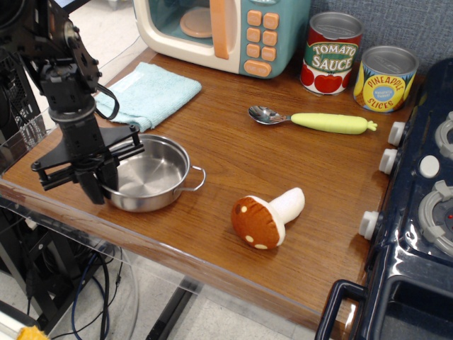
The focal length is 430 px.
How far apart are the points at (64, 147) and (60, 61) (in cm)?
8.3
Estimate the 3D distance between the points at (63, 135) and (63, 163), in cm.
3.9
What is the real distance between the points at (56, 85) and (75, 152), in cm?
6.8
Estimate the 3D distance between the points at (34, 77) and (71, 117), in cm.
4.1
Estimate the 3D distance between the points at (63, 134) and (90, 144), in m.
0.044
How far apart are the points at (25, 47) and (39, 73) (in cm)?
6.9
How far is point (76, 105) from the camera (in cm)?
35.8
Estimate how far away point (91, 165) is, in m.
0.413
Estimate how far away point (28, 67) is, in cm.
33.4
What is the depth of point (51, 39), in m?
0.289
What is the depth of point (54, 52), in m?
0.303
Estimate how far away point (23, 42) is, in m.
0.277
